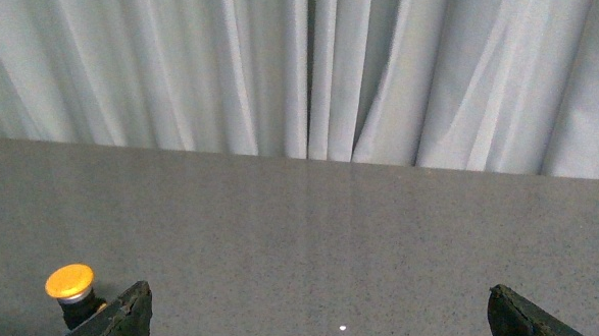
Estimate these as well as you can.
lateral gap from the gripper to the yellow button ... Left 193 mm.
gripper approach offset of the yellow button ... 187 mm.
